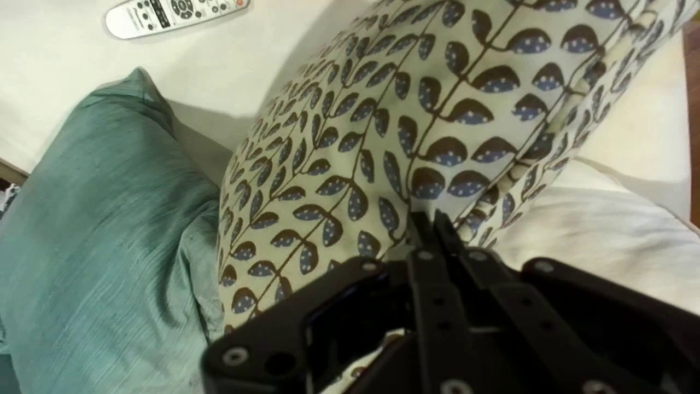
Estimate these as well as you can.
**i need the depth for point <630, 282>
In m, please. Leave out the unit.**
0.435

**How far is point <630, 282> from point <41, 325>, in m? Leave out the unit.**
0.626

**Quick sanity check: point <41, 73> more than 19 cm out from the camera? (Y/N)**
Y

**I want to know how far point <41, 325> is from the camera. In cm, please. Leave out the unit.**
41.9

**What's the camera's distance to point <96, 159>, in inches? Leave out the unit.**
17.3

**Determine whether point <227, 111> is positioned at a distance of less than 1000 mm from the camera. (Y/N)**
Y

